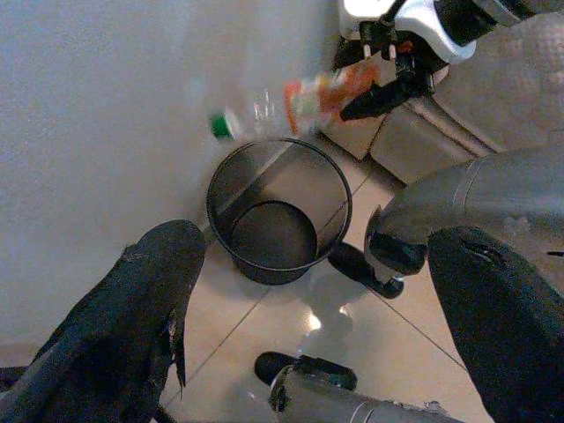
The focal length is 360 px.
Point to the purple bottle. Not found.
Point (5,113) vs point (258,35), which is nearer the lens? point (5,113)
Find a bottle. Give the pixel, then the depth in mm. (291,99), 370 mm
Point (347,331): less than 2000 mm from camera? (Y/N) Y.
